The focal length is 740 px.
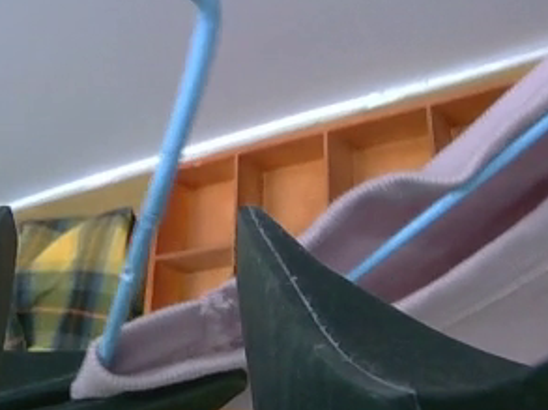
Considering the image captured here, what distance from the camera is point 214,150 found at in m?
0.72

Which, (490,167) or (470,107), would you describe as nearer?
(490,167)

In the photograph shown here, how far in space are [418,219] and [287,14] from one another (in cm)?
38.2

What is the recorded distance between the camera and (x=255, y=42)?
1.910ft

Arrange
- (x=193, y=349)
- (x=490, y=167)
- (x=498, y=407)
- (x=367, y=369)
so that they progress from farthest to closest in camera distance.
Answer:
(x=193, y=349) → (x=490, y=167) → (x=367, y=369) → (x=498, y=407)

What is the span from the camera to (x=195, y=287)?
671mm

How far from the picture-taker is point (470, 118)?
1.886ft

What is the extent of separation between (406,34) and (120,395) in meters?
0.44

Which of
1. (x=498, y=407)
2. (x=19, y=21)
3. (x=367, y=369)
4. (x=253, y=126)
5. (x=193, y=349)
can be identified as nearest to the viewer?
(x=498, y=407)

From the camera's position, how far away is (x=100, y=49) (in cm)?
58.8

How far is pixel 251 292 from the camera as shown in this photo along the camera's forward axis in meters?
0.13

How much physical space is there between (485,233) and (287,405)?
125 mm

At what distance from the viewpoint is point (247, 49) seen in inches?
23.32

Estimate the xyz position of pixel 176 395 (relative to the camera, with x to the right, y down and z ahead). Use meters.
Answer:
(-0.029, 0.055, 0.217)

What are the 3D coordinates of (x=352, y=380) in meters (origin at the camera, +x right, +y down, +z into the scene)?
(0.007, 0.015, 0.067)

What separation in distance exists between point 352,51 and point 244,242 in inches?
19.00

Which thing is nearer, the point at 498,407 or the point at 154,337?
the point at 498,407

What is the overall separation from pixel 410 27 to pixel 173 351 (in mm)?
417

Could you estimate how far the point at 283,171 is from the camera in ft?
2.18

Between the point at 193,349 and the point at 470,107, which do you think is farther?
the point at 470,107

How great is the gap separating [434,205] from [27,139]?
609 mm

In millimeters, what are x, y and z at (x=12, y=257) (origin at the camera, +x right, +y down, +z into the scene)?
(-51, 10, 139)

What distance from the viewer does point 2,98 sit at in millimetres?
653
